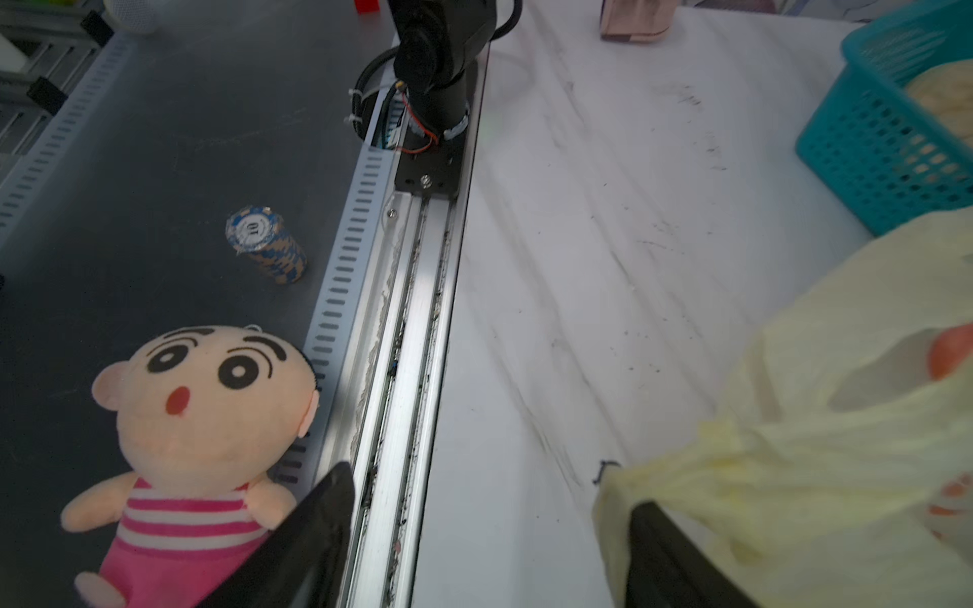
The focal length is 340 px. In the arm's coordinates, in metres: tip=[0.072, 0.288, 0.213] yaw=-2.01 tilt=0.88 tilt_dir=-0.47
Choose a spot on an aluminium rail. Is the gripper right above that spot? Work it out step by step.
Aluminium rail: at (400, 368)
Spot straight below the gripper: (467, 462)
Gap right in the image ≈ -0.061 m
Gap up in the image ≈ 0.072 m
Image right, in the arm's axes = (cos(yaw), sin(yaw)) = (cos(-2.01), sin(-2.01)) = (-0.425, -0.905)
Image up, in the arm's axes = (-sin(yaw), cos(yaw)) = (0.905, -0.425)
Move = gap right × image right + gap up × image up = -0.061 × (-0.425, -0.905) + 0.072 × (0.905, -0.425) = (0.091, 0.025) m
New position = tip + move = (0.072, 0.288) + (0.091, 0.025) = (0.163, 0.313) m
Length of the move = √(0.091² + 0.025²) = 0.094 m
Lined up (within 0.02 m)? 0.094 ≥ 0.02, so no
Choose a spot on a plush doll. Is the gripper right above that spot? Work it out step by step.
Plush doll: at (210, 401)
Spot straight below the gripper: (467, 462)
Gap right in the image ≈ -0.157 m
Gap up in the image ≈ 0.032 m
Image right, in the arm's axes = (cos(yaw), sin(yaw)) = (cos(-2.01), sin(-2.01)) = (-0.425, -0.905)
Image up, in the arm's axes = (-sin(yaw), cos(yaw)) = (0.905, -0.425)
Move = gap right × image right + gap up × image up = -0.157 × (-0.425, -0.905) + 0.032 × (0.905, -0.425) = (0.096, 0.128) m
New position = tip + move = (0.072, 0.288) + (0.096, 0.128) = (0.168, 0.416) m
Length of the move = √(0.096² + 0.128²) = 0.160 m
Lined up (within 0.02 m)? 0.160 ≥ 0.02, so no
